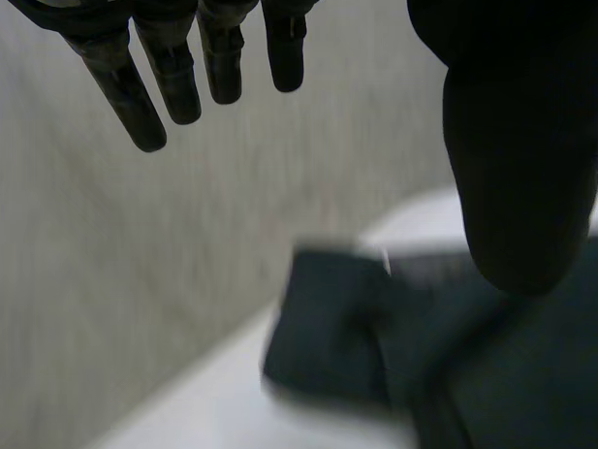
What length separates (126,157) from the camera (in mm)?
664

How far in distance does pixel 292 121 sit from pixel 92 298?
0.527m

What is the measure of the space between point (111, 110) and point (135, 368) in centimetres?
44.7

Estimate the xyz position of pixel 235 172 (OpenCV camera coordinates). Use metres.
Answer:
(-0.128, -0.105, 0.763)

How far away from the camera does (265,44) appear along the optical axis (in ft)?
2.737

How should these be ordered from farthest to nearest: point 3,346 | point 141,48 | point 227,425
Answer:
point 141,48, point 3,346, point 227,425

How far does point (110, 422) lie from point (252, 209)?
0.440 metres

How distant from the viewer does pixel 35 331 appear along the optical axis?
567 millimetres

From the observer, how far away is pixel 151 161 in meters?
0.685

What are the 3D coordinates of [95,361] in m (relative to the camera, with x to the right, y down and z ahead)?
(-0.327, 0.220, 0.601)

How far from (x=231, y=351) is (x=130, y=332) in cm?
17.2

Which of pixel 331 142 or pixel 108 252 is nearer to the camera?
pixel 108 252

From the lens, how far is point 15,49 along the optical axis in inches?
23.68

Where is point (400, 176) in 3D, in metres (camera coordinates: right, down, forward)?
(0.264, -0.123, 0.991)

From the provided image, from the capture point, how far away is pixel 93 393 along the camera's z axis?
59.4cm

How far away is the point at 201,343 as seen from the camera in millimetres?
687

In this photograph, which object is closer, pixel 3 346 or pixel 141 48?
pixel 3 346

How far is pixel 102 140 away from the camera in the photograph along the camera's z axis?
0.648 meters

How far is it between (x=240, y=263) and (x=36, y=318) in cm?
34.2

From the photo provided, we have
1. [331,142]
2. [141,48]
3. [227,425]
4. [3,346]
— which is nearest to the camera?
[227,425]

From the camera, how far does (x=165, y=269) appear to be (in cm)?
67.3

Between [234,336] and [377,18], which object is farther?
[377,18]

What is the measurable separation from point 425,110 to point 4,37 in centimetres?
94.7
